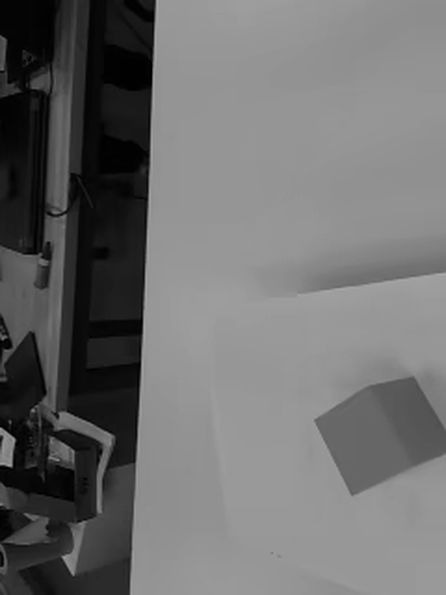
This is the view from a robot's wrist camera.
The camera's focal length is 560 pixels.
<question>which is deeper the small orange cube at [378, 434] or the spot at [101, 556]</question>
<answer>spot at [101, 556]</answer>
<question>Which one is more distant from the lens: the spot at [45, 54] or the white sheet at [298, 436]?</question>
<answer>spot at [45, 54]</answer>
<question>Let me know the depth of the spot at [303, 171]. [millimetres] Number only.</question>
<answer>561</answer>
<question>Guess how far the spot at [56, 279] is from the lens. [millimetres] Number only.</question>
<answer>1248</answer>
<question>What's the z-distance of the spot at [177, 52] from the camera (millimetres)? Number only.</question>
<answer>705</answer>
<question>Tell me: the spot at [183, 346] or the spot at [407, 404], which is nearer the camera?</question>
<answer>spot at [407, 404]</answer>
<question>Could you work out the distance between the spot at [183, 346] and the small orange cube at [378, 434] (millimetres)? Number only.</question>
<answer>413</answer>
